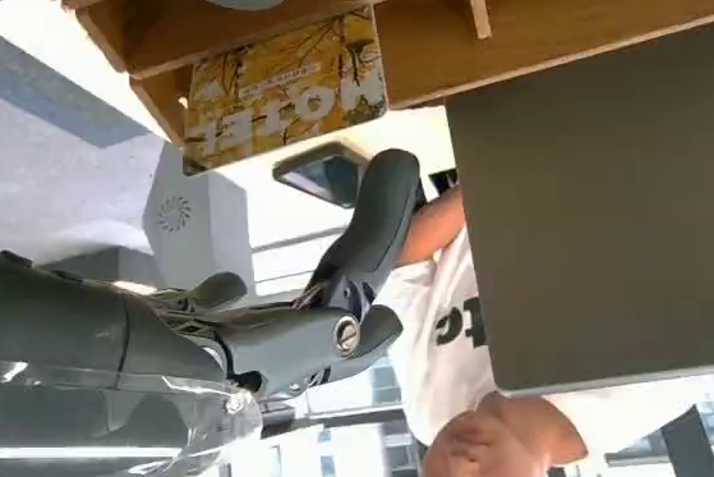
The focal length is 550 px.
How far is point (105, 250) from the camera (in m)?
3.327
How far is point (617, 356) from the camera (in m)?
0.194
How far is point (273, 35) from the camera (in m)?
0.153
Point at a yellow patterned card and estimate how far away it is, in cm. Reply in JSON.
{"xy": [290, 87], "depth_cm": 14.1}
